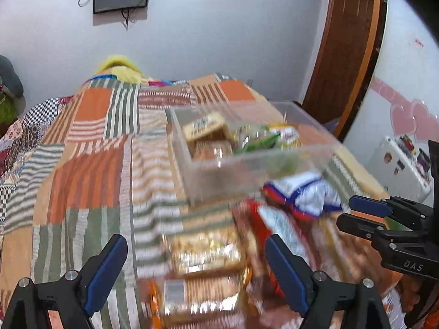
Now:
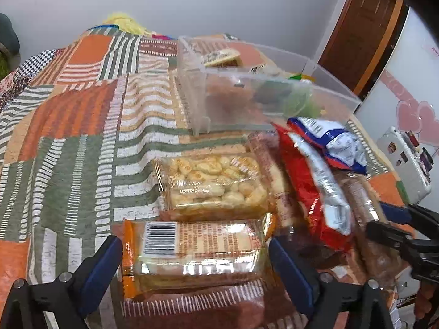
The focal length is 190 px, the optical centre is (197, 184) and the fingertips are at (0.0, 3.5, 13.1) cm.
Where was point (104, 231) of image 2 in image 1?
[131, 284]
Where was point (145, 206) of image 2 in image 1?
[159, 265]
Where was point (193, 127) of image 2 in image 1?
[190, 197]
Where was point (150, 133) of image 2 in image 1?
[157, 208]
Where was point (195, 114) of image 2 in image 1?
[190, 186]
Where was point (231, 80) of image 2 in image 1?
[213, 166]
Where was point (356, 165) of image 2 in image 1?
[329, 208]
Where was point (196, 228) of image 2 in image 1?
[196, 283]
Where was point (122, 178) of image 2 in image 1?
[139, 244]
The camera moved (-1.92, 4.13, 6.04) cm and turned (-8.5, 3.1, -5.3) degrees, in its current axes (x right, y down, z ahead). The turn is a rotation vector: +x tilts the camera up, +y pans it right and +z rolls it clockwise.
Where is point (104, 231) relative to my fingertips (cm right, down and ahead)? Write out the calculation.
Same point in image 1: (131, 284)
Lens distortion: too large to triangulate
Estimated depth ~ 14.0 cm
Right of the camera ~ -7.7 cm
Down from the camera ~ 3.8 cm
Offset = (right, down, depth) - fingertips = (-7.7, 3.8, 14.0) - (0.0, 3.5, 13.1) = (-7.7, 0.3, 0.9) cm
Is that point where the fingertips would close? no
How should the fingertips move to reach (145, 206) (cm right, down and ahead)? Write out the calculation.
Same point in image 1: (159, 265)
Lens distortion: too large to triangulate
Estimated depth ~ 15.6 cm
Right of the camera = (x - centre x) * depth / focal length = (145 - 197) * 15.6 / 190 = -4.3 cm
Down from the camera = (y - centre y) * depth / focal length = (206 - 184) * 15.6 / 190 = 1.8 cm
Offset = (right, down, depth) - fingertips = (-4.3, 1.8, 15.6) - (0.0, 3.5, 13.1) = (-4.3, -1.7, 2.5) cm
Is that point where the fingertips would close? no
